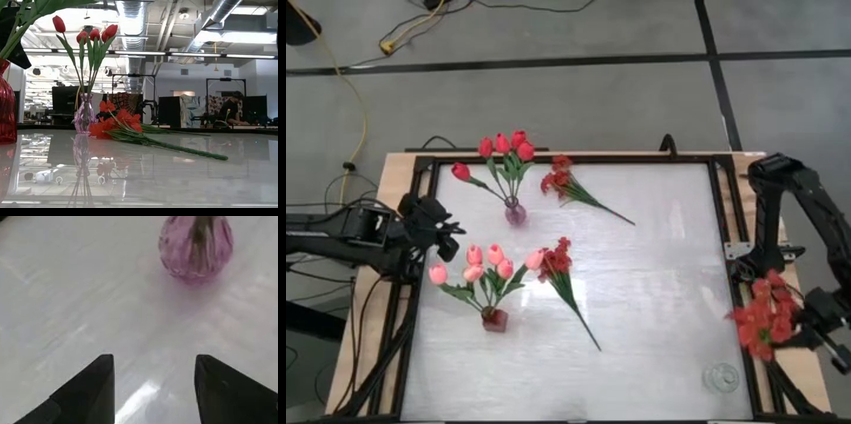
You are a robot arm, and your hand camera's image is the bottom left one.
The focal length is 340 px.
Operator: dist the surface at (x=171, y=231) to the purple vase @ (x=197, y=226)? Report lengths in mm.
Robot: About 24 mm apart.
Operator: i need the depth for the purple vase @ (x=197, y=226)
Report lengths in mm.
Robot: Estimated at 250 mm.
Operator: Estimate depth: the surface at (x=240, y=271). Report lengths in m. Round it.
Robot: Depth: 0.31 m.
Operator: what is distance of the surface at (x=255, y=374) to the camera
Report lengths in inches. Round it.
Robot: The depth is 11 in.
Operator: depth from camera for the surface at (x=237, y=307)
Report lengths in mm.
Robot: Depth: 296 mm.
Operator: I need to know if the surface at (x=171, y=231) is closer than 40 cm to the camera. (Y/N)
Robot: Y
